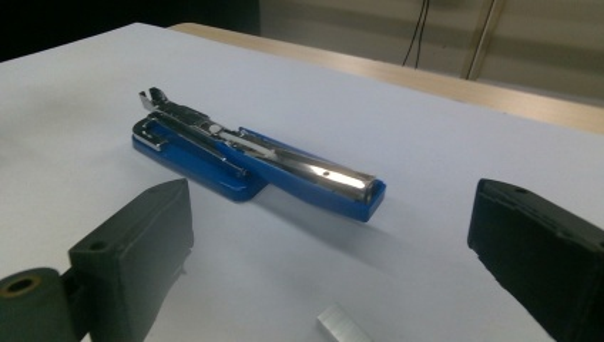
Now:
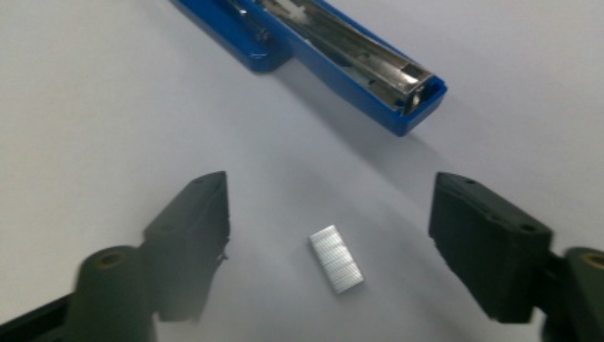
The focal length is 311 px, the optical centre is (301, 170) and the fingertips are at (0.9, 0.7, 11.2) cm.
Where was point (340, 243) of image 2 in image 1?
[344, 316]
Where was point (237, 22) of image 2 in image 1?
[217, 167]
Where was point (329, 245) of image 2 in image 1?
[336, 320]
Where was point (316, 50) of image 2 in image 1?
[291, 174]
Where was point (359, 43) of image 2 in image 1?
[319, 166]
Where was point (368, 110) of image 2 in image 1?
[336, 209]
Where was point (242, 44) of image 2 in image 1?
[224, 182]
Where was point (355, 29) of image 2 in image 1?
[313, 158]
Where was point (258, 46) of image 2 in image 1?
[238, 181]
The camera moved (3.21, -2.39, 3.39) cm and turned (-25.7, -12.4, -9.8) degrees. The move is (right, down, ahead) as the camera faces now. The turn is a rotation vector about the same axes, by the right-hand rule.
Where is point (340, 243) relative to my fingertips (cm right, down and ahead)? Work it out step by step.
Same point in image 1: (344, 316)
Lens distortion: small
Without the rotation = (344, 316) rotated by (25.7, 12.4, 9.8) degrees = (395, 180)
Parallax in y = 180 - 243 = -63 px
Pixels from centre = 180 - 170 = 10 px
Depth = (focal length · move down - pixels from centre · move ahead) / parallax = (311 · (-2.39) - 10 · 3.39) / (-63) = (-743.29 - 33.9) / (-63) = -777.19 / (-63) = 12.3 cm
Right of the camera = (x - centre x) · depth / focal length = (340 - 301) · 12.3 / 311 = 1.5 cm
Down from the camera = (y - centre y) · depth / focal length = (243 - 170) · 12.3 / 311 = 2.9 cm
From the fingertips = (right, down, depth) - fingertips = (1.5, 2.9, 12.3) - (0.9, 0.7, 11.2) = (0.6, 2.2, 1.1) cm
Between the fingers? no
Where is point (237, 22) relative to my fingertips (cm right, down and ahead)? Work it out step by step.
Same point in image 1: (217, 167)
Lens distortion: small
Without the rotation = (217, 167) rotated by (25.7, 12.4, 9.8) degrees = (296, 9)
Parallax in x = 296 - 237 = 59 px
Pixels from centre = 296 - 301 = -5 px
Depth = (focal length · move right - pixels from centre · move ahead) / parallax = (311 · 3.21 - (-5) · 3.39) / 59 = (998.31 - (-16.95)) / 59 = 1015.26 / 59 = 17.2 cm
Right of the camera = (x - centre x) · depth / focal length = (237 - 301) · 17.2 / 311 = -3.5 cm
Down from the camera = (y - centre y) · depth / focal length = (22 - 170) · 17.2 / 311 = -8.2 cm
From the fingertips = (right, down, depth) - fingertips = (-3.5, -8.2, 17.2) - (0.9, 0.7, 11.2) = (-4.4, -8.9, 6.0) cm
Between the fingers? no
